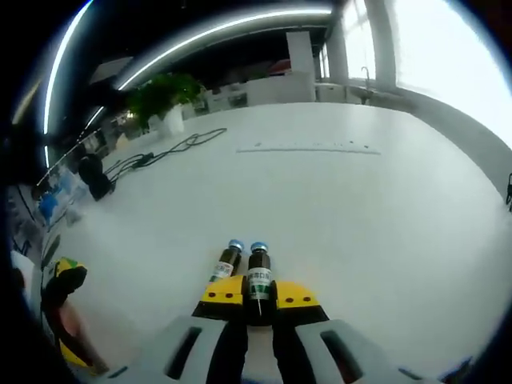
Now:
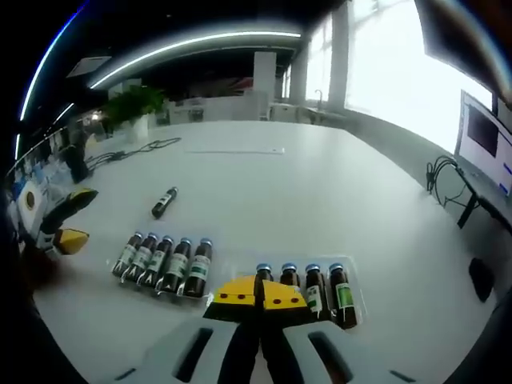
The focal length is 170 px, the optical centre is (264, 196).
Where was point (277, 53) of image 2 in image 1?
[309, 32]
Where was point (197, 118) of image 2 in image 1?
[239, 104]
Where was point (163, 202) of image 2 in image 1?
hidden
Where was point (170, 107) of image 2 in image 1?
[207, 96]
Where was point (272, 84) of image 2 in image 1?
[311, 64]
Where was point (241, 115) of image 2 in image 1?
[291, 97]
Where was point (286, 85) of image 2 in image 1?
[324, 64]
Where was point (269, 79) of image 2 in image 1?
[307, 59]
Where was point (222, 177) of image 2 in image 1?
[314, 204]
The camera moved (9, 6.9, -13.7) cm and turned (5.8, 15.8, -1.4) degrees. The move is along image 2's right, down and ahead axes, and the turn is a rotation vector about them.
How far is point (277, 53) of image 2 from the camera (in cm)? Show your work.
Same point in image 1: (309, 32)
Lens distortion: too large to triangulate
Estimated depth ≈ 345.3 cm
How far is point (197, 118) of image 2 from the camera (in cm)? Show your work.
Same point in image 1: (239, 104)
Lens distortion: too large to triangulate
Estimated depth ≈ 328.4 cm
